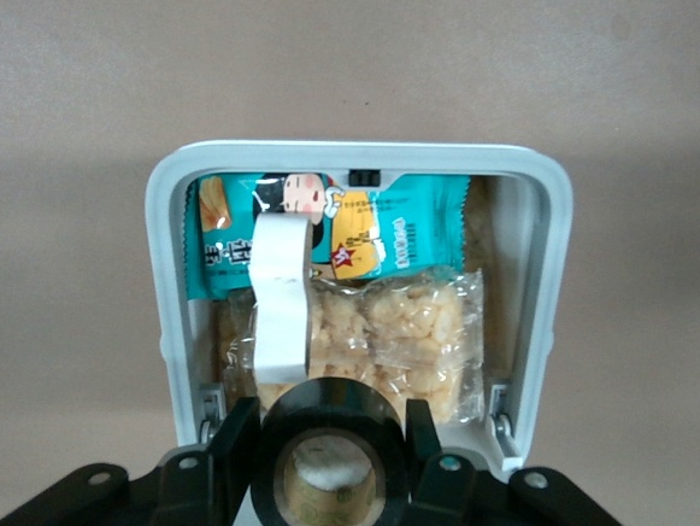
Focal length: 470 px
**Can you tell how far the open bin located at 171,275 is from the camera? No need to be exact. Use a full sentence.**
The distance between the lens and the open bin located at 171,275 is 16 centimetres.

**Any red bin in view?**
Nope

